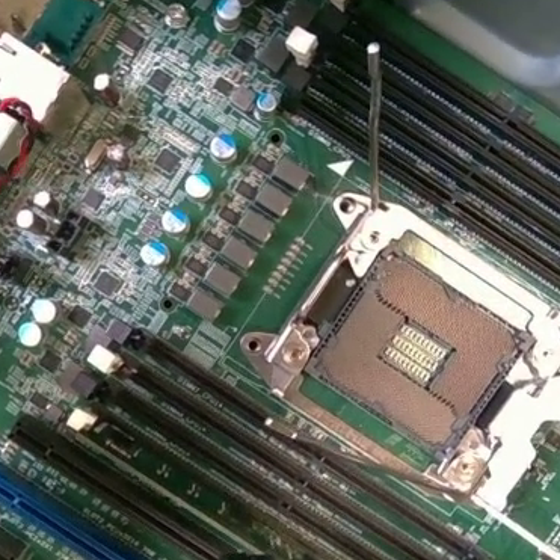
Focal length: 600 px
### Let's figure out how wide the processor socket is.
Roughly 59 mm.

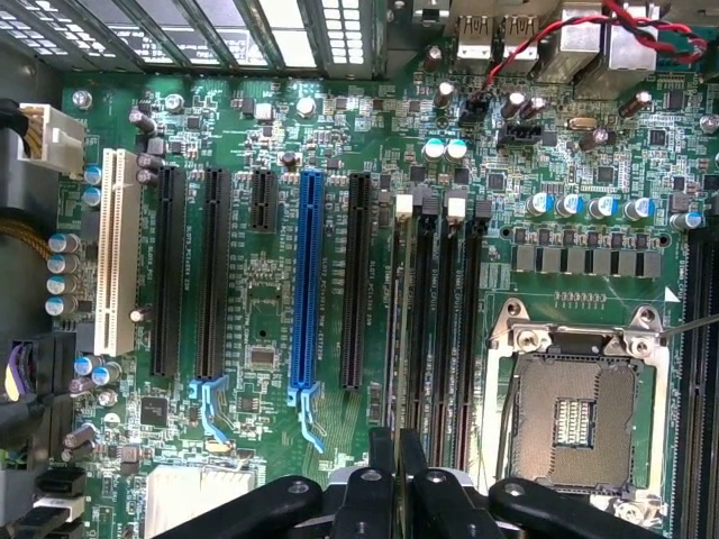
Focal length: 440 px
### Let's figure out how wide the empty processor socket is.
Roughly 47 mm.

